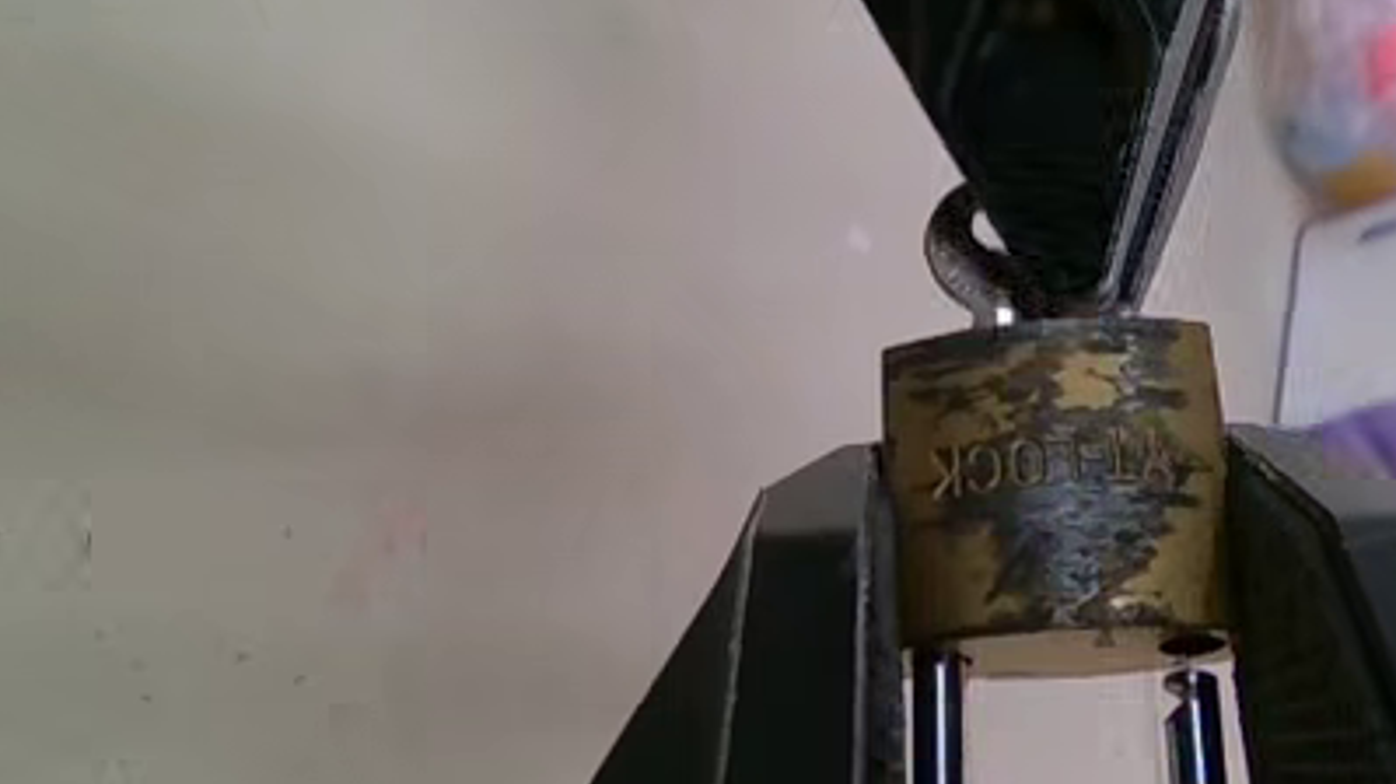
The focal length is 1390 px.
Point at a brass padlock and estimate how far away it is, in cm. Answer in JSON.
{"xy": [1051, 442], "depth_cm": 9.1}
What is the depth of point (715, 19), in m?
0.256
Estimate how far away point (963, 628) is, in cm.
8.9
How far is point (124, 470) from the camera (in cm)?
15.4
